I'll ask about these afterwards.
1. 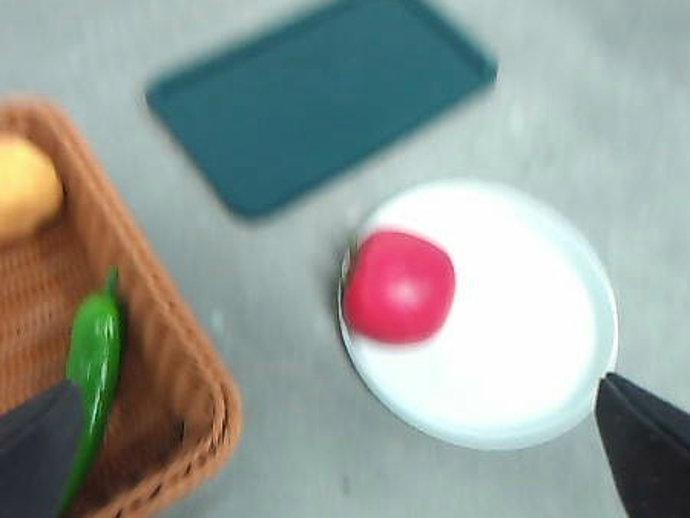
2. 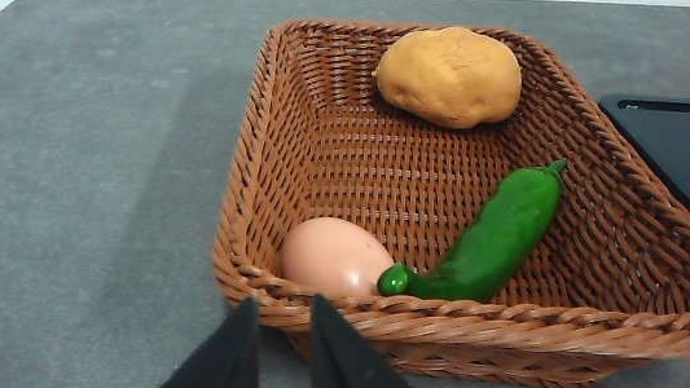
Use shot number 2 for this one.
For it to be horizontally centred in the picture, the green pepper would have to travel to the left.
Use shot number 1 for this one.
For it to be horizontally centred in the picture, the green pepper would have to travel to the right.
